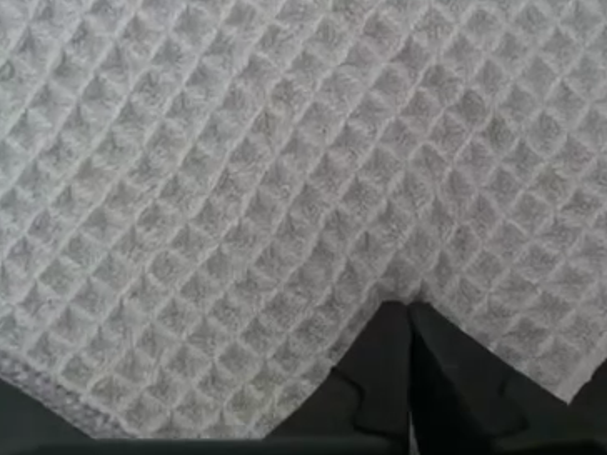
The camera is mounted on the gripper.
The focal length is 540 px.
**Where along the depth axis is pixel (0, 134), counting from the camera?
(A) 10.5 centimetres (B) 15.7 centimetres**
A

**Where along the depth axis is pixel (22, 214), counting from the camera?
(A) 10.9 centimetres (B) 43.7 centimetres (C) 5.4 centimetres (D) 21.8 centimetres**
A

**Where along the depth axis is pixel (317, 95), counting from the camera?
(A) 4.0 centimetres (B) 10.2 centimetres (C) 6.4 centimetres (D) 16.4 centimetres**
B

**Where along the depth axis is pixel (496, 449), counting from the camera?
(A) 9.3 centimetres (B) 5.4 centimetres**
B

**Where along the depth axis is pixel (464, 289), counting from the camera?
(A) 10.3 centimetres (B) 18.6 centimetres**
A

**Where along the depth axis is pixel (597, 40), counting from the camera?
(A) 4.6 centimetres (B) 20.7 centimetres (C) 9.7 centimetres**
C

